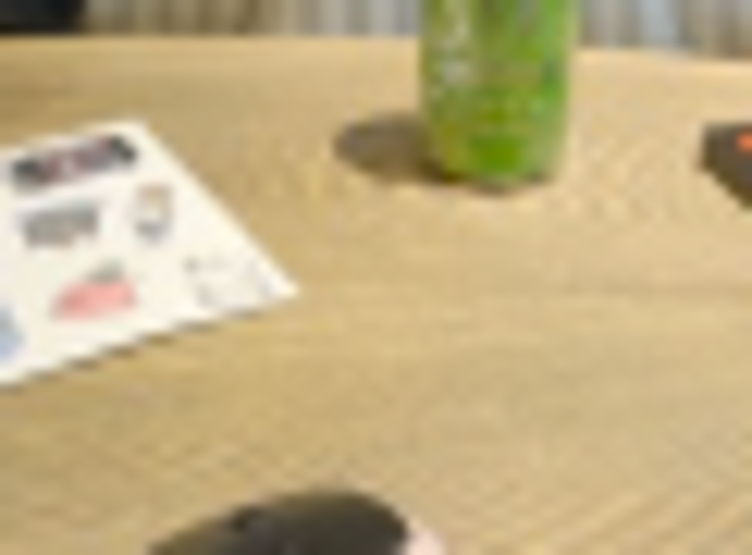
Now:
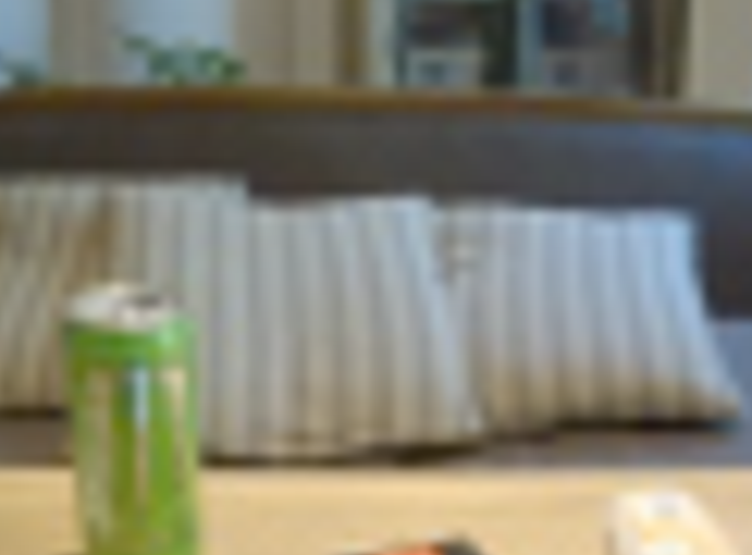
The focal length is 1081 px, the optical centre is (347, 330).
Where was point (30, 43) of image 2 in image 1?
out of view
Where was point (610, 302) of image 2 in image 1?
out of view
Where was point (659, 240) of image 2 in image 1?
out of view
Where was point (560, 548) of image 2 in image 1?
out of view
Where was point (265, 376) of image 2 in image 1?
hidden
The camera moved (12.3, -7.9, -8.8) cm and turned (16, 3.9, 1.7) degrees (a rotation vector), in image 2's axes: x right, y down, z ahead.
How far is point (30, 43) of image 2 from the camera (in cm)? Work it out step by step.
Match in image 1: out of view, so can't triangulate
Depth by eye ≈ 276.1 cm
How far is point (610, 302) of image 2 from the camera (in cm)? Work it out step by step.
Match in image 1: out of view, so can't triangulate
Depth by eye ≈ 127.7 cm
